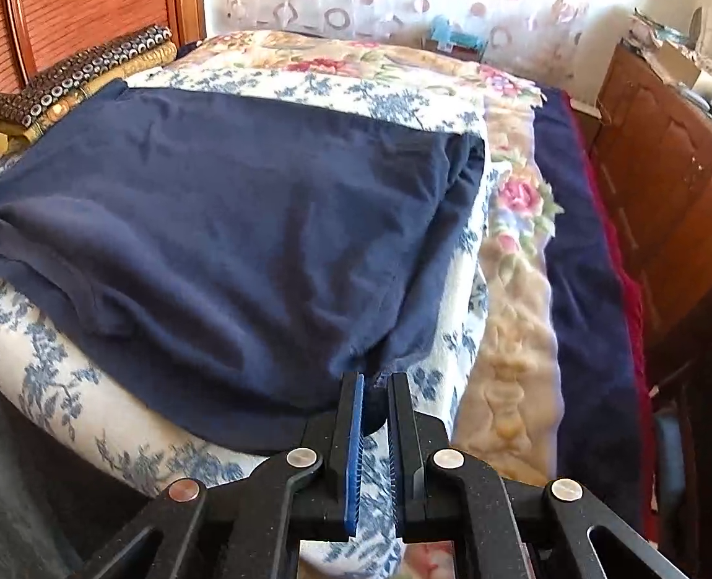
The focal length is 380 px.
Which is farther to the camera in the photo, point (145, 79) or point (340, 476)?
point (145, 79)

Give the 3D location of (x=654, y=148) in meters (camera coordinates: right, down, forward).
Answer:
(1.213, -0.586, 1.176)

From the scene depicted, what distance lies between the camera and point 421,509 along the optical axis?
67 millimetres

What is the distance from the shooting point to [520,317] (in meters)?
0.561

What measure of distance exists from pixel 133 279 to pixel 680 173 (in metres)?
1.579

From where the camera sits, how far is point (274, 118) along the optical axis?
0.393m

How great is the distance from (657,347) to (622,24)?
1.673 metres

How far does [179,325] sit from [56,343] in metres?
0.087

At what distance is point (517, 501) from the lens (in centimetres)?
6.4

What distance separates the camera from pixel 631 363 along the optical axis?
51.5cm

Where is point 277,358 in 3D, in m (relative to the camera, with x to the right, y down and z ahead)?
(-0.039, 0.034, 0.189)

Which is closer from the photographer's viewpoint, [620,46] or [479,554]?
[479,554]

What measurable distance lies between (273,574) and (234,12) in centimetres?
264.8

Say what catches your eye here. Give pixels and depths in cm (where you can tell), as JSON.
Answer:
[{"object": "wooden cabinet", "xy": [682, 199], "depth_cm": 98.6}, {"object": "dark blue cover", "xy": [583, 249], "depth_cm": 67.4}, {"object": "flowered blanket", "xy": [515, 311], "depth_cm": 56.8}, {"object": "navy garment", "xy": [230, 230]}]

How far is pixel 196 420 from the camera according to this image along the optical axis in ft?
0.539

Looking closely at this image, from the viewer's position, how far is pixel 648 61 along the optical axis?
1.171 meters

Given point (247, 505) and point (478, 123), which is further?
point (478, 123)

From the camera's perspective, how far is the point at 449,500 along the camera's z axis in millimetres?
68
